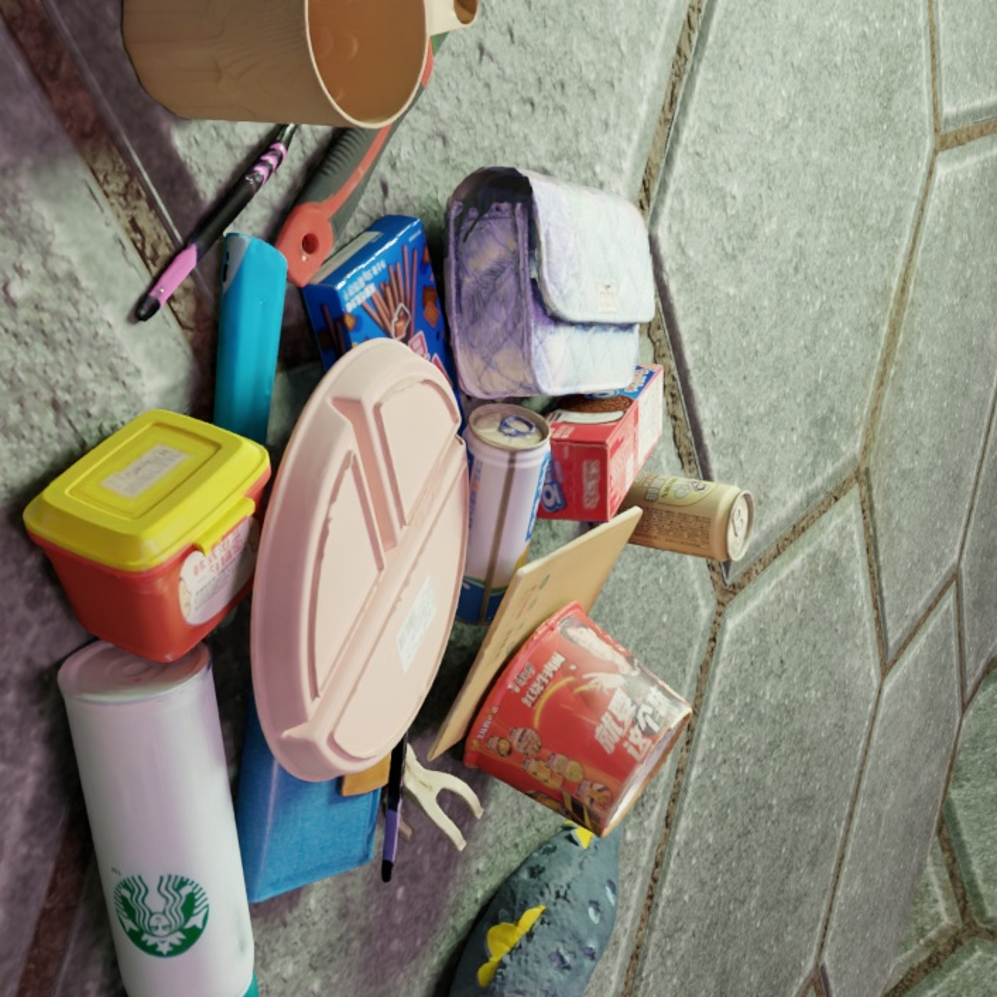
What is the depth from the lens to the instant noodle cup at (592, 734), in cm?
88.3
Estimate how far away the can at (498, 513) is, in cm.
79.2
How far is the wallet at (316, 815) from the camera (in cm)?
72.6
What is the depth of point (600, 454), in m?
0.859
